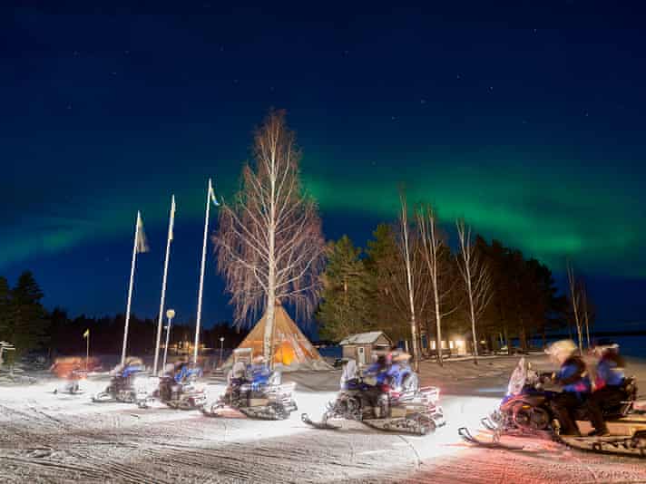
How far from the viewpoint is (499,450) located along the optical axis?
732cm

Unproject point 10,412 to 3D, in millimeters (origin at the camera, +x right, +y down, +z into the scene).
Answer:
(-9050, 4977, 13357)

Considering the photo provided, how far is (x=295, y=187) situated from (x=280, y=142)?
7.48 ft

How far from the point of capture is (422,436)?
28.6 ft

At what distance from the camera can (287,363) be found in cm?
2903

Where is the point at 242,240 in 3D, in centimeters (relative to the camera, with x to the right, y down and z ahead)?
(-355, -5, 1996)

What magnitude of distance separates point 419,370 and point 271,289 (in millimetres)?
11115

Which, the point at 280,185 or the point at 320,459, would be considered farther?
the point at 280,185

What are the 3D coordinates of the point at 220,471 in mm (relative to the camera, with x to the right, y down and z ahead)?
(-1456, 3280, 6392)

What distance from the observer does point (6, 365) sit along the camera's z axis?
48.0 metres

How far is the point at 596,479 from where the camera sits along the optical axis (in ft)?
18.4

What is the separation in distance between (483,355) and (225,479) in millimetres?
42595

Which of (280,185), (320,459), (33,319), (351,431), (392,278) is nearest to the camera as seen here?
(320,459)

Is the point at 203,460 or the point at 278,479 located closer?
the point at 278,479

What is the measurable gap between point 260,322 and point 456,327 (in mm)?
26114

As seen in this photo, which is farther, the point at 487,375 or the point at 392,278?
the point at 392,278

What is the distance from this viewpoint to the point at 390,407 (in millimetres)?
10031

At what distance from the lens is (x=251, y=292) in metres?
19.4

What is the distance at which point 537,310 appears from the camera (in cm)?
5172

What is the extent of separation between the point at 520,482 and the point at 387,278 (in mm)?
29373

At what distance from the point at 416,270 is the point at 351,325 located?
642 inches

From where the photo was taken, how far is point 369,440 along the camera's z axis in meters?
8.45

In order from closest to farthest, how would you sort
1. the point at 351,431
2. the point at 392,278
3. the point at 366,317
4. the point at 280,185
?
the point at 351,431 < the point at 280,185 < the point at 392,278 < the point at 366,317
